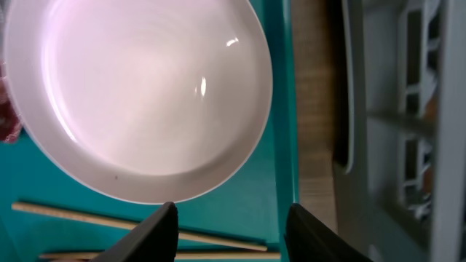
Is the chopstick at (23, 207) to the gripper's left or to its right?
Left
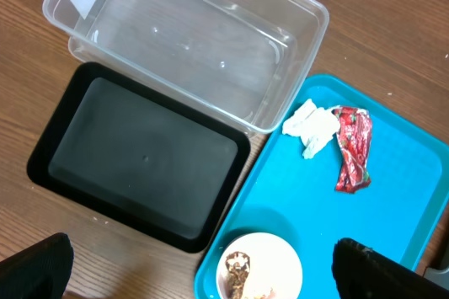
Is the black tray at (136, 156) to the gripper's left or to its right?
Left
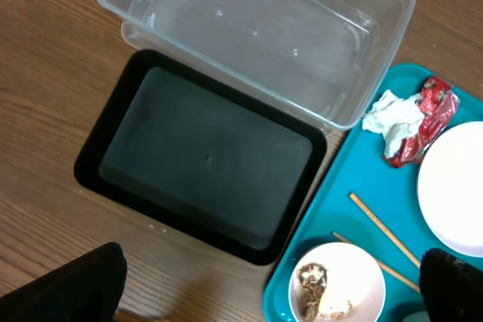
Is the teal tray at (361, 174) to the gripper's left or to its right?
Right
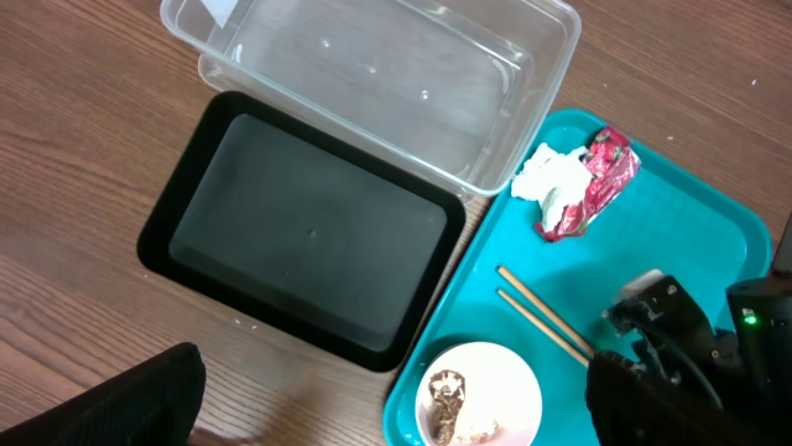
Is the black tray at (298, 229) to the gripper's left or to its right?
Left
